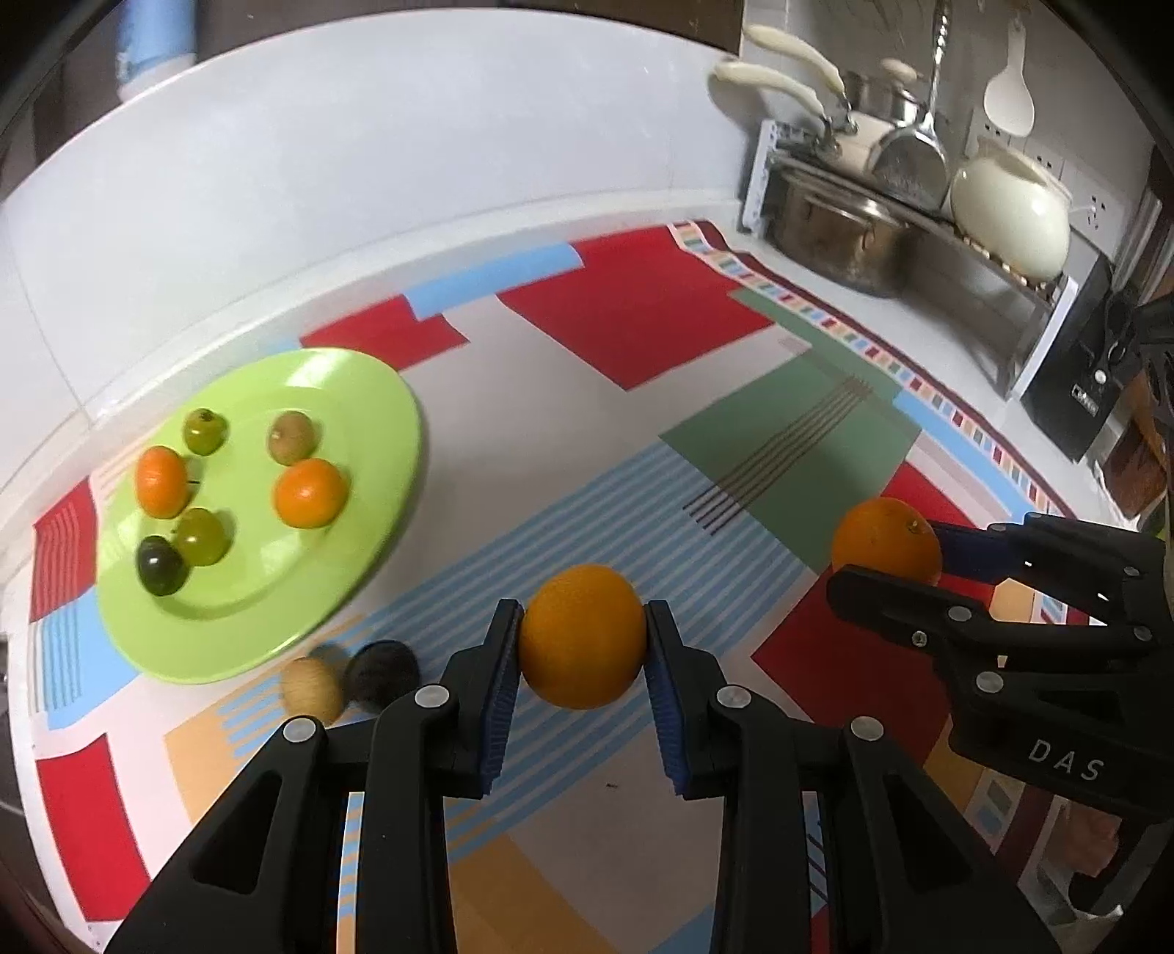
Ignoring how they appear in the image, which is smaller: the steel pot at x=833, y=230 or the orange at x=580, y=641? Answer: The orange.
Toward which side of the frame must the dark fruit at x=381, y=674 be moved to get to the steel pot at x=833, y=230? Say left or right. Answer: Right.
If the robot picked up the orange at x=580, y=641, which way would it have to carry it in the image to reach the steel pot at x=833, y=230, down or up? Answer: Up.
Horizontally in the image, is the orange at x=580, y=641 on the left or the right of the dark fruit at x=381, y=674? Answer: Right.
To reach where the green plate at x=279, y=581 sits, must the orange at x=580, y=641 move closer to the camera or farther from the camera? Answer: Farther.
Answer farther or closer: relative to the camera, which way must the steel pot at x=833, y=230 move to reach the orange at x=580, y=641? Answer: Closer.
